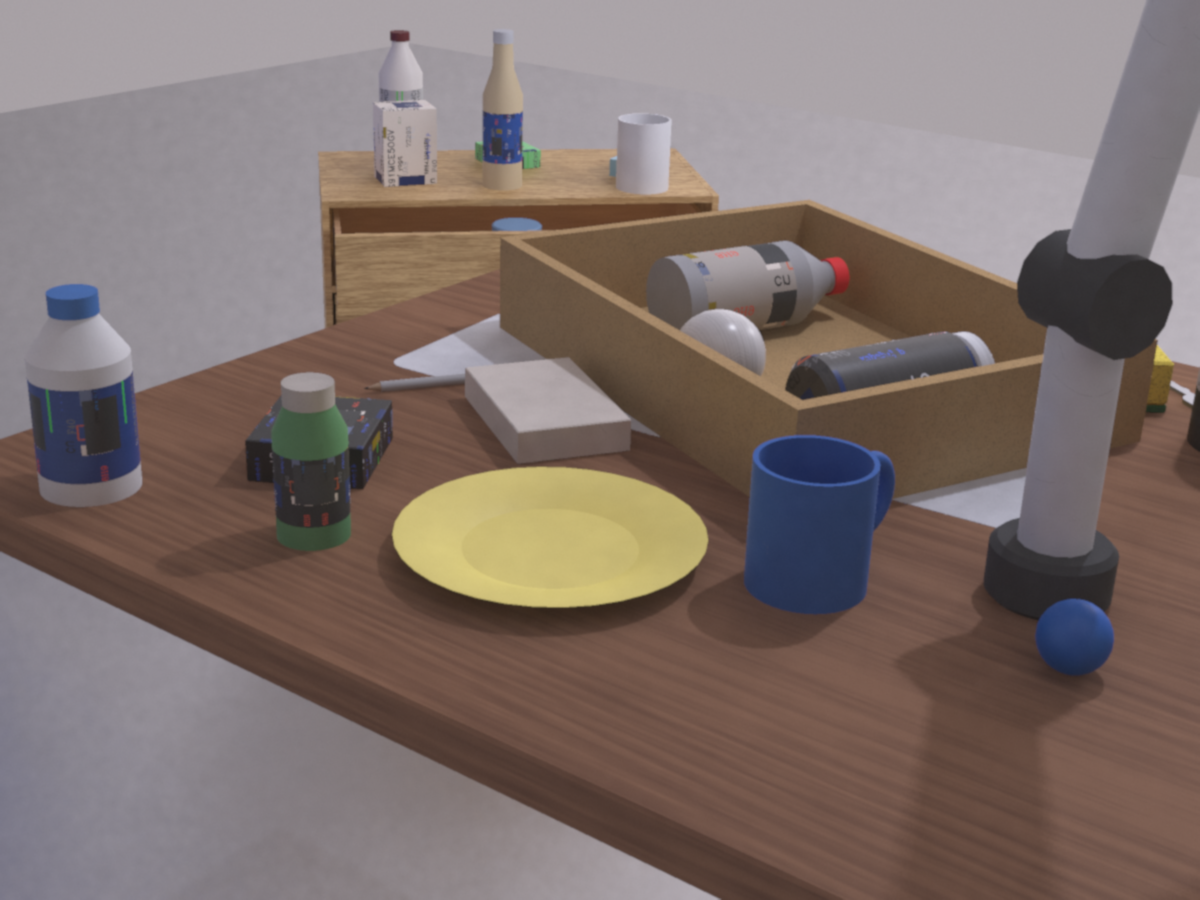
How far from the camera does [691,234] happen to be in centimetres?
137.3

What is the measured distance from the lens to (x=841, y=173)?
5394 mm

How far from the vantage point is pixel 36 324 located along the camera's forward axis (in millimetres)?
3801

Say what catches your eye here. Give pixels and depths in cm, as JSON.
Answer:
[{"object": "bottle", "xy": [744, 284], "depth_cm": 127.8}]

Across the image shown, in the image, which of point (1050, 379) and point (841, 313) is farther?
point (841, 313)

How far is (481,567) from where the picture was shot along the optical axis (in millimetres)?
935

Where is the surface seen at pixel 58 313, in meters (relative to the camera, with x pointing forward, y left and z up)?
(0.969, 0.319, 0.080)

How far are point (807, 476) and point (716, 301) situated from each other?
0.347 meters

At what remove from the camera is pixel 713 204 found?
2.490m

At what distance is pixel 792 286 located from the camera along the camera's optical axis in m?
1.299

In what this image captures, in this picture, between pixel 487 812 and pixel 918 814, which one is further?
pixel 487 812

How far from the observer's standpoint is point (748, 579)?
36.43 inches

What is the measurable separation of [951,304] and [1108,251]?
444 millimetres

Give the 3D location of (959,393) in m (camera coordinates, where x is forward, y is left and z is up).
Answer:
(1.042, -0.228, 0.036)

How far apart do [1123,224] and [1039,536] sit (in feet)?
0.582

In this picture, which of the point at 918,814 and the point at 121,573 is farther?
the point at 121,573

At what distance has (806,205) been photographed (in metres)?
1.422

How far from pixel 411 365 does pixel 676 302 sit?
0.690ft
